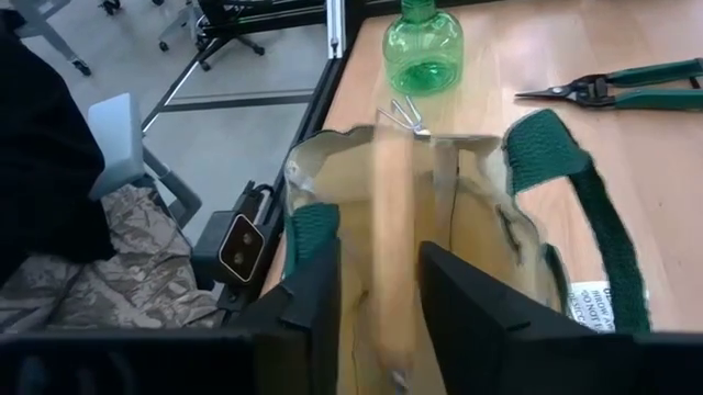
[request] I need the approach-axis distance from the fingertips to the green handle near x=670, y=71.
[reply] around 242 mm
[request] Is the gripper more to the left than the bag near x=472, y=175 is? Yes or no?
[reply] yes
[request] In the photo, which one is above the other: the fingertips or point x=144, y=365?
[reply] the fingertips
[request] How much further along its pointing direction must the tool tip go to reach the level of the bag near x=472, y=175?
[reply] around 38 mm
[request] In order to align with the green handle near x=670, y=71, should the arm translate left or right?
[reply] right
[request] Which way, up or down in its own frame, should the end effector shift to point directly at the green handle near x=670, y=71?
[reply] up
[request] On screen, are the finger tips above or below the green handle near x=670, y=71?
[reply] below
